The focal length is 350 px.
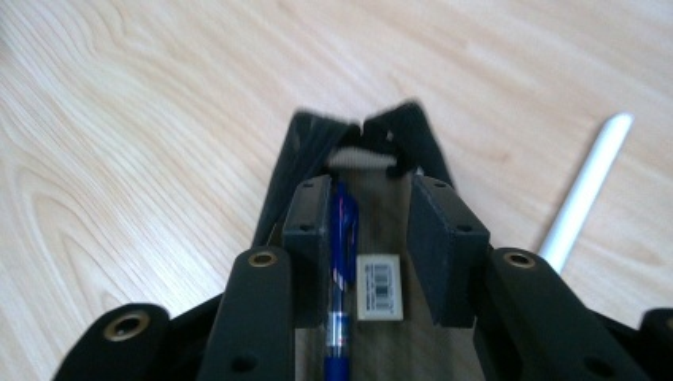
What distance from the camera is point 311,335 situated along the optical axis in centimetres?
17.9

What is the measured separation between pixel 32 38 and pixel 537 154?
395mm

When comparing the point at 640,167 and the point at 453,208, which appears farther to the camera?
the point at 640,167

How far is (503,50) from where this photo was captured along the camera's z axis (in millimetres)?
247

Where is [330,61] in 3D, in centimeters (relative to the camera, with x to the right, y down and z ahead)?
(-0.4, -9.5, 25.3)

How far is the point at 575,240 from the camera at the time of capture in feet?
0.623

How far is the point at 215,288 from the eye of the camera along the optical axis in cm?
19.3

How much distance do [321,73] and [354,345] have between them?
180 mm

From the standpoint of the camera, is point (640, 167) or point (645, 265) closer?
point (645, 265)

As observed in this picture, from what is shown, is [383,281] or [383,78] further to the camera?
[383,78]

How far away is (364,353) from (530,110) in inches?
7.24

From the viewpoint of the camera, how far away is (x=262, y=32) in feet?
0.882

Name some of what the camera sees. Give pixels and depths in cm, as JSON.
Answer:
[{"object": "white pen", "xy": [583, 191], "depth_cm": 19.1}, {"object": "blue pen", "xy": [342, 262], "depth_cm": 18.2}, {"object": "barcode label", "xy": [380, 288], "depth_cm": 17.5}]

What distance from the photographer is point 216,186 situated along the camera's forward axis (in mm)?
218

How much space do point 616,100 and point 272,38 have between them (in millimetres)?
244

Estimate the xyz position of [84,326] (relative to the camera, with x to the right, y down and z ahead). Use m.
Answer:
(-0.139, 0.075, 0.189)

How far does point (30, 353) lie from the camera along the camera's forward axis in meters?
0.185

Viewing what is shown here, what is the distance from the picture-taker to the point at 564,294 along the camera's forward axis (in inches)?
2.37
